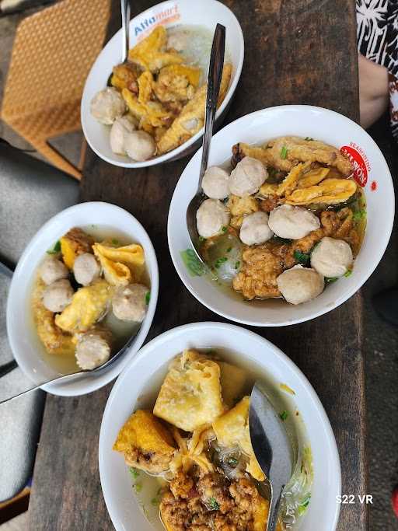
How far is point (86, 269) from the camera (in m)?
0.469
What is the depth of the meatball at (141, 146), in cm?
46.3
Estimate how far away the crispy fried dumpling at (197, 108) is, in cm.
45.5
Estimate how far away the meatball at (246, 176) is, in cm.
39.0
